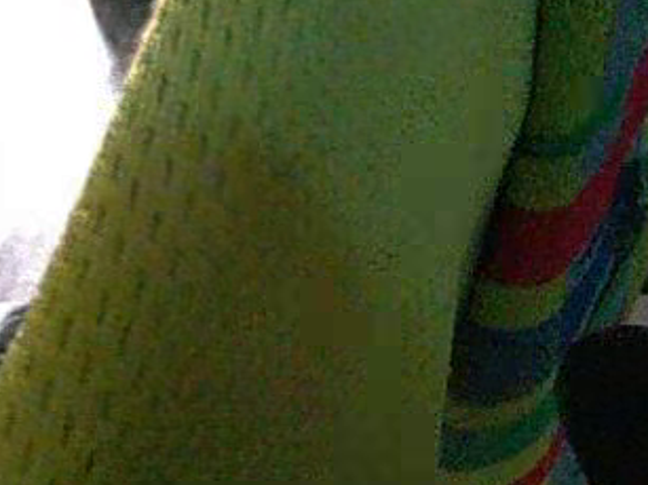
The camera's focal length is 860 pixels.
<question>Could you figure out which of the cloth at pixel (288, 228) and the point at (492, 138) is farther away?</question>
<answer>The farther one is the point at (492, 138).</answer>
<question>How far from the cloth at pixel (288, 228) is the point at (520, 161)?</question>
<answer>Around 4.3 cm, point to point.</answer>
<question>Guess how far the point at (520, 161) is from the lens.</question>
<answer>The depth is 9.4 cm.</answer>
